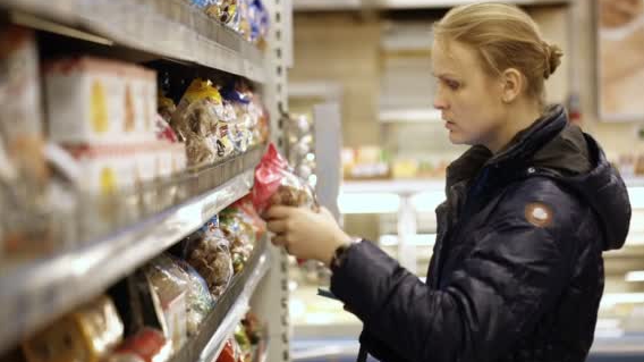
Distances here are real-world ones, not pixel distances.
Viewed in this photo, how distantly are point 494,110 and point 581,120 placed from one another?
5107mm

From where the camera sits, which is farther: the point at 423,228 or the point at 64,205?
the point at 423,228

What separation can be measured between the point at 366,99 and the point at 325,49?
0.53 m

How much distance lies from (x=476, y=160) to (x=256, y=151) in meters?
0.61

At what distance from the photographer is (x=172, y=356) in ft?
4.06

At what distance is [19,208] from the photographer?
0.68 meters

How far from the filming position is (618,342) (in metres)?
4.10

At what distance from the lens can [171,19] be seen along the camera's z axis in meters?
1.14

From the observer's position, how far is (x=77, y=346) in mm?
950

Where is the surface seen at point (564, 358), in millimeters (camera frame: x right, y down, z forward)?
(461, 337, 1593)

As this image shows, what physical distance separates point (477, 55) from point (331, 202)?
1.15 metres

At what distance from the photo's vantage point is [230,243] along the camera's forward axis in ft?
6.83

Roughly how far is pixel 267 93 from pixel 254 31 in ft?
1.14

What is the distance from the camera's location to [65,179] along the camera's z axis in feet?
2.63

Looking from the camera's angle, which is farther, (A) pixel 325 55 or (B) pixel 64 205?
(A) pixel 325 55

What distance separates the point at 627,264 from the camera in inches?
176

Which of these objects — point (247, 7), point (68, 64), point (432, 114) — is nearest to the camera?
point (68, 64)

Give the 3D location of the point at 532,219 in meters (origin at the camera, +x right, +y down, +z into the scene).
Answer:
(0.37, 0.07, 1.49)

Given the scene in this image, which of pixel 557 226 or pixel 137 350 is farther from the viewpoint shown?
pixel 557 226

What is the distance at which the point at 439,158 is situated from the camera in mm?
6773

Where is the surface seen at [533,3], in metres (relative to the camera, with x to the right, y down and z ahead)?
(1.68, -1.40, 6.63)

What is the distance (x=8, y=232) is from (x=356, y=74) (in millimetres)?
6381

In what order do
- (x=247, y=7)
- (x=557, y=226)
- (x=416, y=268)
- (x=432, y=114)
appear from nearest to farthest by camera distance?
(x=557, y=226) < (x=247, y=7) < (x=416, y=268) < (x=432, y=114)
